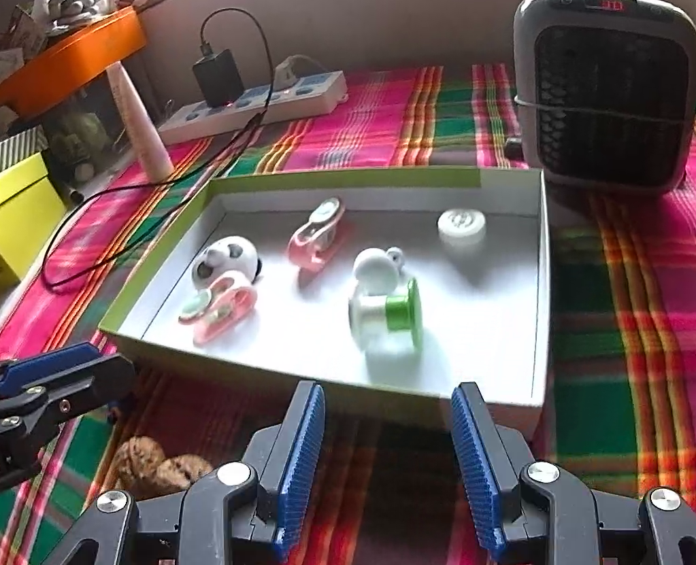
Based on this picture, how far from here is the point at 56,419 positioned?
4.80 inches

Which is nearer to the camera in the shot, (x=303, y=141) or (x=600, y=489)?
(x=600, y=489)

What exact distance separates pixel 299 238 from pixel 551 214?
15.6 centimetres

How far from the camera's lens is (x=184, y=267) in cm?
28.8

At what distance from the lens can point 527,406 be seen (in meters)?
0.13

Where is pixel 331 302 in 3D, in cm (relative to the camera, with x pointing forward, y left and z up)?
(23.4, 0.9, -1.1)

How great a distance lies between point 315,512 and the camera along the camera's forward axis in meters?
0.16

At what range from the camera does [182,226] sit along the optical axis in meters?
0.28

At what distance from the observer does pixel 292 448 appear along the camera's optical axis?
0.289ft

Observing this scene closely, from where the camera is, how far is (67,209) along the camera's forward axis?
484 mm

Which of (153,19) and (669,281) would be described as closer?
(669,281)

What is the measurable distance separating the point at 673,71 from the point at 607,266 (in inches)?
4.79

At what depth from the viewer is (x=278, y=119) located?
0.44 metres

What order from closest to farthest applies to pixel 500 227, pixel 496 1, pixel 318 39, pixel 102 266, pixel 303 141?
pixel 500 227 < pixel 102 266 < pixel 303 141 < pixel 496 1 < pixel 318 39

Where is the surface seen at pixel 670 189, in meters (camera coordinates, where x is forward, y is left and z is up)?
(0.205, -0.205, 0.061)

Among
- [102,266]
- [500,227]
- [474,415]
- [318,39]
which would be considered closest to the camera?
[474,415]

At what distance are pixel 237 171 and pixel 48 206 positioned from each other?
30.5cm

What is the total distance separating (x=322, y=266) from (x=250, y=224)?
0.09 metres

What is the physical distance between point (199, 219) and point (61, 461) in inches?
7.84

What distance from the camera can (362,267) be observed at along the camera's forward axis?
0.714 ft

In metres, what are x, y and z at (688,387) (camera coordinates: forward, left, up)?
(0.140, -0.154, -0.048)

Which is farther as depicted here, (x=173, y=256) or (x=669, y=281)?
(x=173, y=256)

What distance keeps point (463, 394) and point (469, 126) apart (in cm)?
29.7
